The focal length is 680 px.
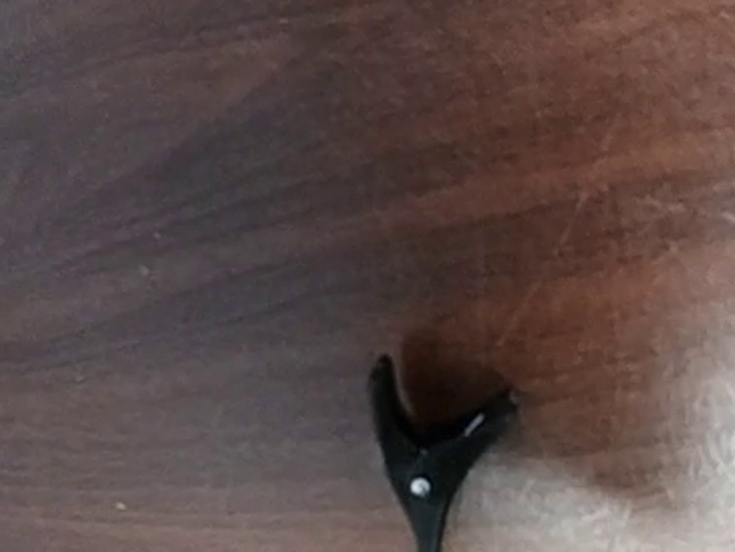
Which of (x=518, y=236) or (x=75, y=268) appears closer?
(x=518, y=236)

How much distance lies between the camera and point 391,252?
124 mm

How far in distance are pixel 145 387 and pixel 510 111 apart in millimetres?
100

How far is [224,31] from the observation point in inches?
4.98

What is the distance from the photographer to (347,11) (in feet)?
0.387

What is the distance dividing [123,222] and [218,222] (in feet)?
0.081

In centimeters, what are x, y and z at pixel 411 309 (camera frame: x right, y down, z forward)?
(0.8, 0.6, 12.5)

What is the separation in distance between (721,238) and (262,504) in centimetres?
11.0

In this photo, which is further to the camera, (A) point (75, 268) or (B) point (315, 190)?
(A) point (75, 268)

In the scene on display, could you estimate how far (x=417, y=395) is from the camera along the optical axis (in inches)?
5.02

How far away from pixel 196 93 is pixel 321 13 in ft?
0.099

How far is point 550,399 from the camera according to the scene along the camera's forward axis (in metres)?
0.119

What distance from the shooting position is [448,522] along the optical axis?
131 mm

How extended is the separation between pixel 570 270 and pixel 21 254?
5.06 inches

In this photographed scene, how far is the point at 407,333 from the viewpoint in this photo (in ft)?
0.413

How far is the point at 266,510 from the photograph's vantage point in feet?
0.476

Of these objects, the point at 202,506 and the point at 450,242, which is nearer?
the point at 450,242

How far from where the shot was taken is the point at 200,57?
129 millimetres

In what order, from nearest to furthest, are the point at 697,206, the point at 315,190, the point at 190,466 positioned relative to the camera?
the point at 697,206
the point at 315,190
the point at 190,466

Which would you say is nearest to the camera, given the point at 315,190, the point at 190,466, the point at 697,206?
the point at 697,206

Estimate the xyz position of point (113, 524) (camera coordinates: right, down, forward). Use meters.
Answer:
(-0.068, 0.065, 0.163)

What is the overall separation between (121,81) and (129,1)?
0.058 feet

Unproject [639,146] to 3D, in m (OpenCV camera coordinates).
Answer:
(0.045, -0.022, 0.106)
